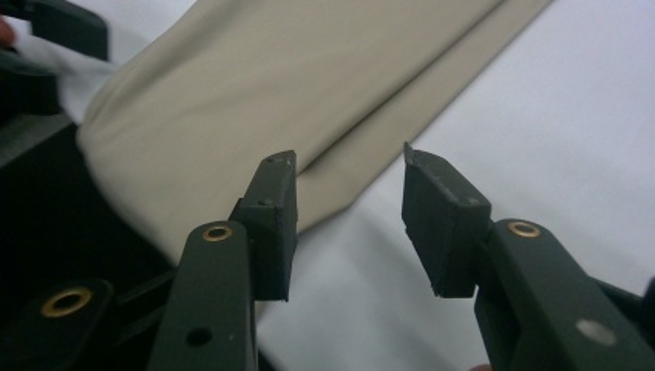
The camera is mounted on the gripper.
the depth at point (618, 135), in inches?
5.1

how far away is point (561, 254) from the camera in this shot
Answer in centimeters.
6.4

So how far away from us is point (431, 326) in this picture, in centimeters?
10.8

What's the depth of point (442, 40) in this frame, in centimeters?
16.8

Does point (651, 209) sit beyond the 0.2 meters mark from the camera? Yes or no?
no

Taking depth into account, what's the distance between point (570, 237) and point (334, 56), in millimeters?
132

